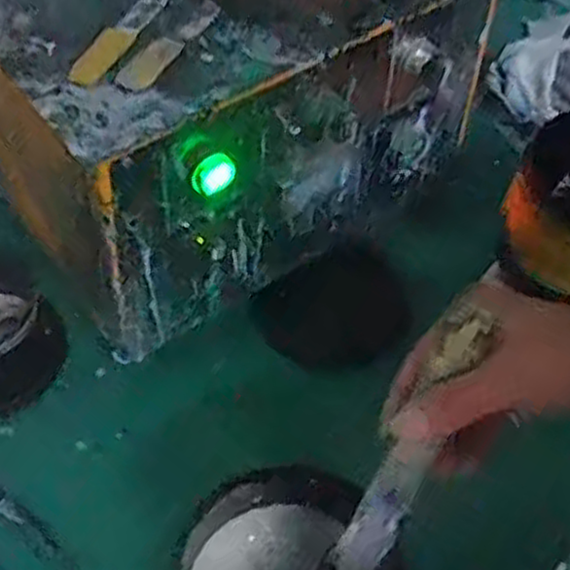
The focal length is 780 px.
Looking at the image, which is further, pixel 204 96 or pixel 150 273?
pixel 150 273

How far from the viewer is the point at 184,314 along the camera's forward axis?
0.586 m

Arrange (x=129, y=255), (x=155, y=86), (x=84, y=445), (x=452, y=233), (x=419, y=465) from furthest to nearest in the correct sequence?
(x=452, y=233) → (x=84, y=445) → (x=129, y=255) → (x=155, y=86) → (x=419, y=465)

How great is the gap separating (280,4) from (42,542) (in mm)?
384

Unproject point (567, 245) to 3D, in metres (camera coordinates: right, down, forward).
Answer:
(0.211, -0.029, 0.598)

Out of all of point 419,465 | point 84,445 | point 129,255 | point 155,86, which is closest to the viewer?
point 419,465

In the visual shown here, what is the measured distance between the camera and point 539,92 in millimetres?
784

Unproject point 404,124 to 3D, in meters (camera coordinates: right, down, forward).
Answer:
(0.091, -0.124, 0.610)

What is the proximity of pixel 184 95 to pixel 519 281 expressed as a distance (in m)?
0.351

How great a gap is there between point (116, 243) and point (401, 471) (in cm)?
22.3

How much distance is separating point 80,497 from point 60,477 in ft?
0.076

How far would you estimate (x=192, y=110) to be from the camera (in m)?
0.454

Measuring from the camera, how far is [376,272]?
0.701 metres

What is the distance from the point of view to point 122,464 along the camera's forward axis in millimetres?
552

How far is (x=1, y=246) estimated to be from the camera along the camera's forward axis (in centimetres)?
64.8

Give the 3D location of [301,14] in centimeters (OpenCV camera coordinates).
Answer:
(1.0, -17.1, 49.6)

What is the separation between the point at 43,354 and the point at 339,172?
0.900 ft

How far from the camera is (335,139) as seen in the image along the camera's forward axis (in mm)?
555

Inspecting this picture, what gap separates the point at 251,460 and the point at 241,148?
0.723 ft

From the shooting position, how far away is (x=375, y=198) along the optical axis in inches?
25.31

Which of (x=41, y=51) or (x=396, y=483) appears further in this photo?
(x=41, y=51)

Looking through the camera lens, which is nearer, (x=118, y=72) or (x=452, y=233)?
(x=118, y=72)

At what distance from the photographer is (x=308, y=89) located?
0.506 m
